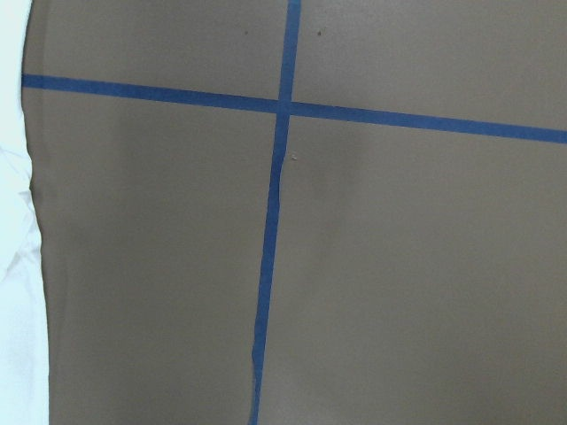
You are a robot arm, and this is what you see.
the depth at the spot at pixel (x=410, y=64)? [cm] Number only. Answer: 31.1
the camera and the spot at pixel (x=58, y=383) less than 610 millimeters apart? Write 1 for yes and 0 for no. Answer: 1
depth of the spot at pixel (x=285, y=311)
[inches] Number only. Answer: 12.6
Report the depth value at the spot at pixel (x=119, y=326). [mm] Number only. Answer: 314
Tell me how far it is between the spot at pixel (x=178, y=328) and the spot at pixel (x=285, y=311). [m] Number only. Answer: 0.084
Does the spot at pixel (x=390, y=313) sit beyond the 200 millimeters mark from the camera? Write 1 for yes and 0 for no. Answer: 1
